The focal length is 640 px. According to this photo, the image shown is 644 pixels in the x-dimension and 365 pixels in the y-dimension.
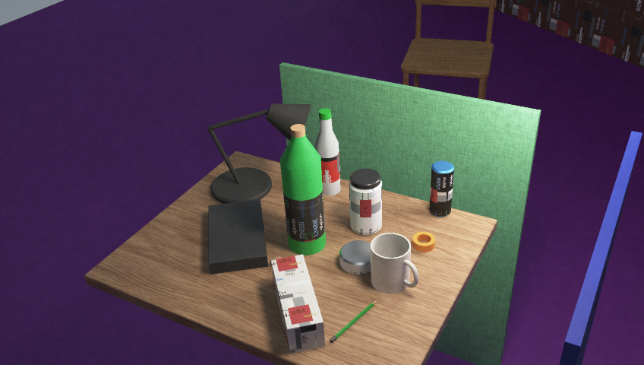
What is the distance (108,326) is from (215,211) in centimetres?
118.4

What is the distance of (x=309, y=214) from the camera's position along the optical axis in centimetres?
141.4

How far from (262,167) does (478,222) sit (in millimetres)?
615

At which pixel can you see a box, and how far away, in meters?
[236, 237], 1.493 meters

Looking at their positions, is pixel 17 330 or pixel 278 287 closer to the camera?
pixel 278 287

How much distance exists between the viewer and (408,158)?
1941 mm

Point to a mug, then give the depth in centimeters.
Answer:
(392,268), 132.1 centimeters

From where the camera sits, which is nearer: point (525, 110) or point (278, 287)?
point (278, 287)

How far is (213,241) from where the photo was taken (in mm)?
1486

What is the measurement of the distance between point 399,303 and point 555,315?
133.7 cm

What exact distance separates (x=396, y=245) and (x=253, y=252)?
0.32 meters

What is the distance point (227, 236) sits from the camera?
1500mm

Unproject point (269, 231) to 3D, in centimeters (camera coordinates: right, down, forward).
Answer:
(-12.6, 11.9, 155.8)

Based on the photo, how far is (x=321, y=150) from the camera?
159.5cm

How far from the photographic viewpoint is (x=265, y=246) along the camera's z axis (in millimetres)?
1461

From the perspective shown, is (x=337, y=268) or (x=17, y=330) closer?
(x=337, y=268)

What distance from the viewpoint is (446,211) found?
1.56 m

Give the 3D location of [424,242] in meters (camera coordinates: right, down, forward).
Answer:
(0.238, 0.139, 1.496)

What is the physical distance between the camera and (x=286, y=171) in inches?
53.61

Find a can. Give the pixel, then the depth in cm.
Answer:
(441,188), 151.9 cm
